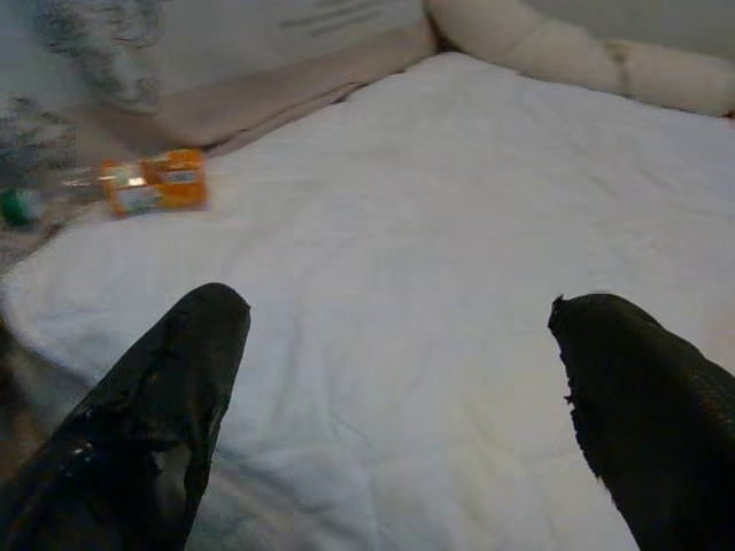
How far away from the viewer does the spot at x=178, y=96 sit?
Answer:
It's about 56.7 cm away.
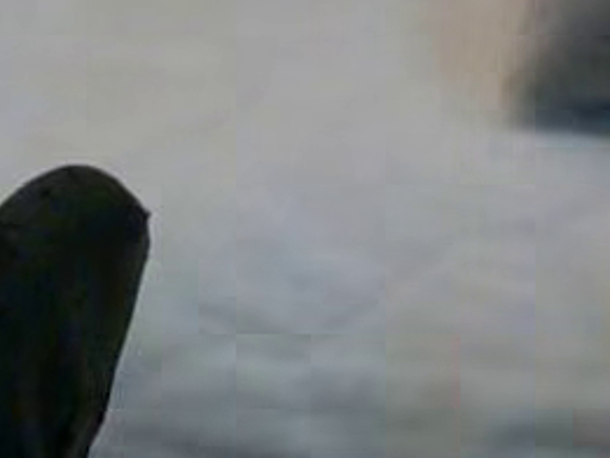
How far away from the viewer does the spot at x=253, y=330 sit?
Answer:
It's about 39.4 cm away.
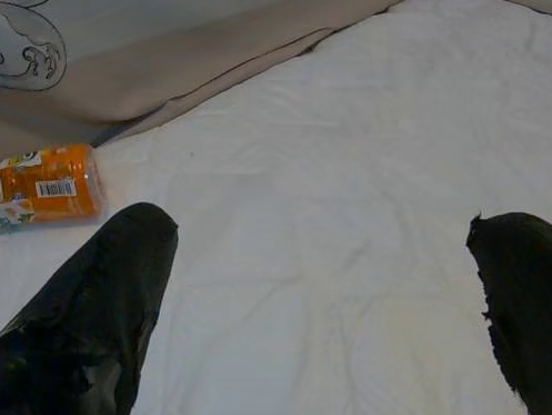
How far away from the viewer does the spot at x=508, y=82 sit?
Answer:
It's about 61.1 cm away.
